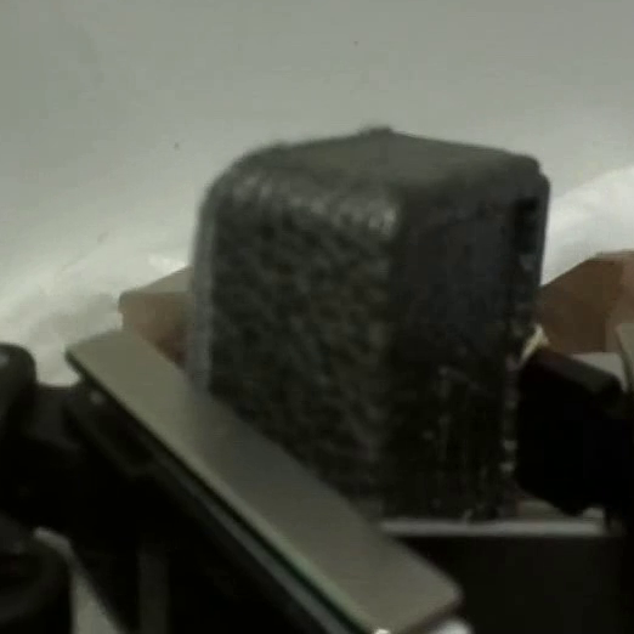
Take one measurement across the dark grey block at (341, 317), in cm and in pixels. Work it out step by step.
Real size ≈ 4.7 cm
Edge pixels: (195, 299), (525, 341)
Size in the image = sqrt((525 - 195)^2 + (341 - 299)^2) = 333 px
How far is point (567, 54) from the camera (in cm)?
26.4
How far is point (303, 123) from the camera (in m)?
0.25
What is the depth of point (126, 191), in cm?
24.3
